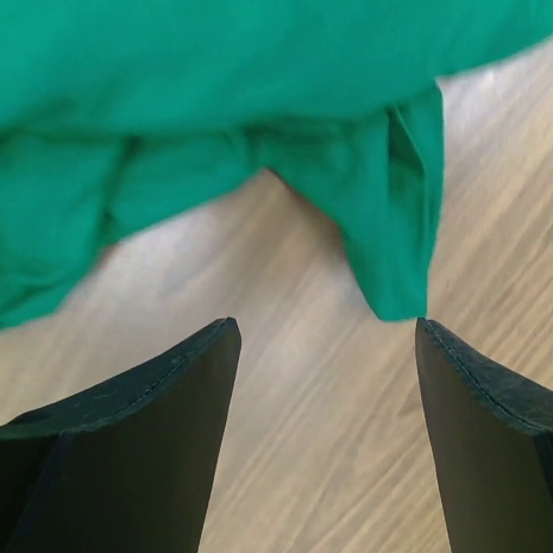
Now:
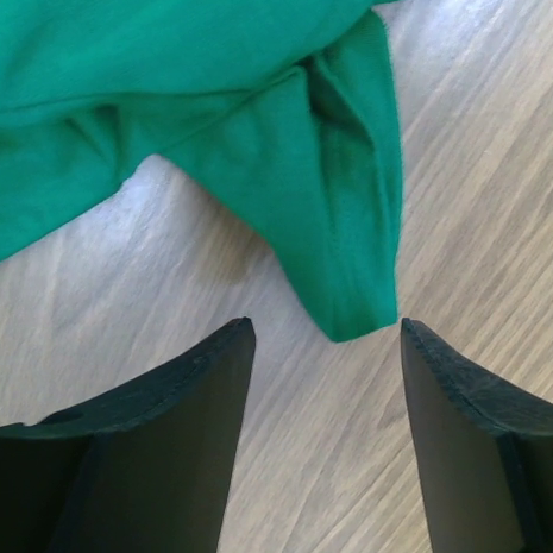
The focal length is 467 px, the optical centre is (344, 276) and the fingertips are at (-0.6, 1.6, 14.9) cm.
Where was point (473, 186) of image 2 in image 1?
[492, 216]
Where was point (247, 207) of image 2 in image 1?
[333, 207]
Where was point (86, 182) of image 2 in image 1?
[221, 177]
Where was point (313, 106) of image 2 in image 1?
[388, 142]
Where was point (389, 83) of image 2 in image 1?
[440, 132]
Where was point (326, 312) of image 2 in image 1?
[377, 296]
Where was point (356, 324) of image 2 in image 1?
[397, 311]
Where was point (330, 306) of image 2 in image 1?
[380, 292]
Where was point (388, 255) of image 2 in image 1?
[424, 260]
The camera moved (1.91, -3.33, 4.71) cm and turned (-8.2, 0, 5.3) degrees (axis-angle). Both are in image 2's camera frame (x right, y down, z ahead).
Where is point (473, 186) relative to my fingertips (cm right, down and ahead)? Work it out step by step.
In image 1: (492, 216)
Lens distortion: small
Without the rotation = (492, 216) rotated by (8.2, 0, -5.3) degrees = (487, 132)
Parallax in y = 132 − 186 = -54 px
Pixels from centre = 132 − 276 = -144 px
Depth = (focal length × move down − pixels from centre × move ahead) / parallax = (467 × (-3.33) − (-144) × 4.71) / (-54) = (-1555.11 − (-678.24)) / (-54) = -876.87 / (-54) = 16.2 cm
Right of the camera = (x − centre x) × depth / focal length = (473 − 344) × 16.2 / 467 = 4.5 cm
Down from the camera = (y − centre y) × depth / focal length = (186 − 276) × 16.2 / 467 = -3.1 cm
From the fingertips = (right, down, depth) − fingertips = (4.5, -3.1, 16.2) − (-0.6, 1.6, 14.9) = (5.1, -4.7, 1.3) cm
Between the fingers? no
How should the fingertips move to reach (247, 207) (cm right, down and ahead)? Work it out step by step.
In image 1: (333, 207)
Lens distortion: small
Without the rotation = (333, 207) rotated by (8.2, 0, -5.3) degrees = (323, 138)
Parallax in x = 323 − 247 = 76 px
Pixels from centre = 323 − 344 = -21 px
Depth = (focal length × move right − pixels from centre × move ahead) / parallax = (467 × 1.91 − (-21) × 4.71) / 76 = (891.97 − (-98.91)) / 76 = 990.88 / 76 = 13.0 cm
Right of the camera = (x − centre x) × depth / focal length = (247 − 344) × 13.0 / 467 = -2.7 cm
Down from the camera = (y − centre y) × depth / focal length = (207 − 276) × 13.0 / 467 = -1.9 cm
From the fingertips = (right, down, depth) − fingertips = (-2.7, -1.9, 13.0) − (-0.6, 1.6, 14.9) = (-2.1, -3.5, -1.9) cm
Between the fingers? no
